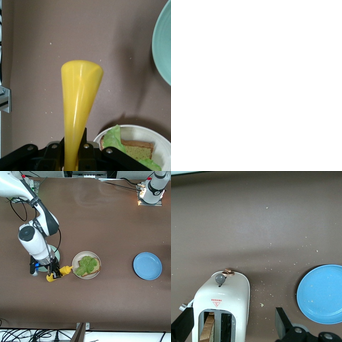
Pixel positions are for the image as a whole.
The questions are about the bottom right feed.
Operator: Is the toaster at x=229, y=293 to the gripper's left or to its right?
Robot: left
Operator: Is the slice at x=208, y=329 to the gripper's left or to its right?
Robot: left
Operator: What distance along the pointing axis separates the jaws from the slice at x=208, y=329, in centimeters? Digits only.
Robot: 12
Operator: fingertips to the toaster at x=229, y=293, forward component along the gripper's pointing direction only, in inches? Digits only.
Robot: 6
